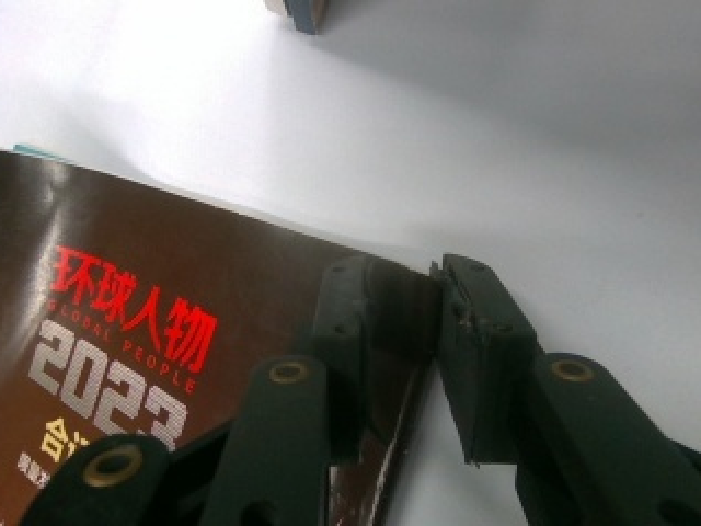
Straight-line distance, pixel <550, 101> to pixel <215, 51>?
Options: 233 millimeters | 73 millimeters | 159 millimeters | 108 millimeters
108 millimeters
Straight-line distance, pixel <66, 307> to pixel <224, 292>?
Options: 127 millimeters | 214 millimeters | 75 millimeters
75 millimeters
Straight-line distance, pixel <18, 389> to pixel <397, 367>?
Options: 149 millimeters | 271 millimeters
149 millimeters
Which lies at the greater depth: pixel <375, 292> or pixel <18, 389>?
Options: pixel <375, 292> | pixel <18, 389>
pixel <18, 389>
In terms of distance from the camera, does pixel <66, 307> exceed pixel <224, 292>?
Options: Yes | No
Yes
